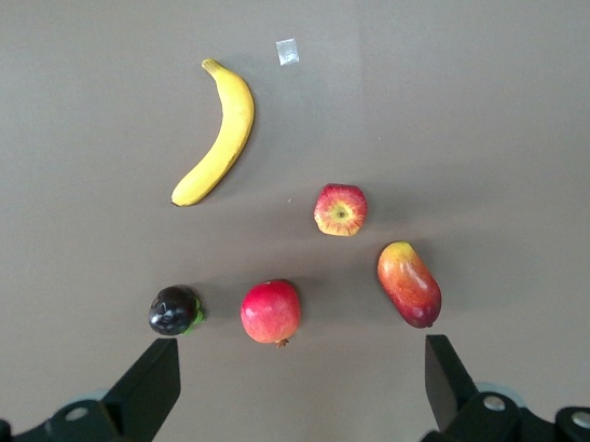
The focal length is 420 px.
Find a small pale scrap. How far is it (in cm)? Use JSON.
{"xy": [288, 54], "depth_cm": 52.5}
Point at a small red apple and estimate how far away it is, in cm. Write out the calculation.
Position in the image: (341, 209)
Edges: (315, 207), (366, 212)
Size in the image = √((366 - 315)² + (212 - 207)²) = 51 px
True size ≈ 6.1 cm
Depth = focal length · true size / size in the image = 420 · 6.1 / 51 = 50.2 cm
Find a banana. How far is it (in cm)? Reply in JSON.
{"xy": [214, 166], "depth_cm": 52.0}
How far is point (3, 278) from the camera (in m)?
0.58
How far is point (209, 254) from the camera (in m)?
0.57
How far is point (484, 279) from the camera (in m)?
0.58
